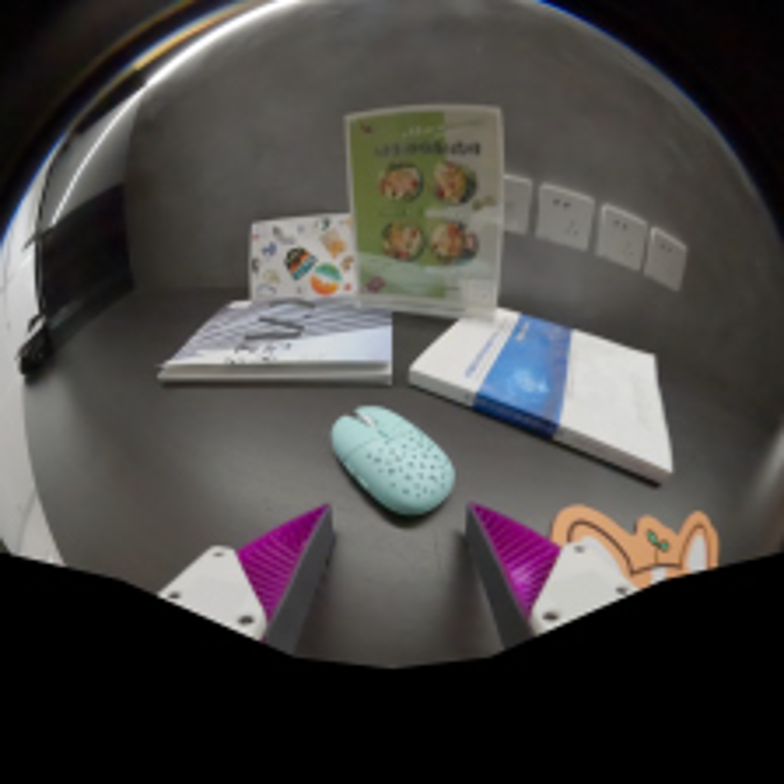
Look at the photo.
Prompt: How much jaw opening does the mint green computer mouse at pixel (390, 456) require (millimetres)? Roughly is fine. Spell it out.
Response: Fifty-two millimetres.

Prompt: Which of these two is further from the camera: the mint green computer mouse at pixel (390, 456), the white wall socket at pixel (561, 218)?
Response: The white wall socket.

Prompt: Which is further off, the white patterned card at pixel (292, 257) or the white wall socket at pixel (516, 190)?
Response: The white patterned card.

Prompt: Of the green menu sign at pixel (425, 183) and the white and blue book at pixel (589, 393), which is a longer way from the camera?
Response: The green menu sign.

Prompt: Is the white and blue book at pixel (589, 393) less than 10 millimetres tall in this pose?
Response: No.

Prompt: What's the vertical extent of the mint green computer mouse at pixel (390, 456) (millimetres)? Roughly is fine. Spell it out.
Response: Thirty-eight millimetres.

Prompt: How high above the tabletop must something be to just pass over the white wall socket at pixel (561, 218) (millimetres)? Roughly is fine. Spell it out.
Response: Two hundred thirteen millimetres.

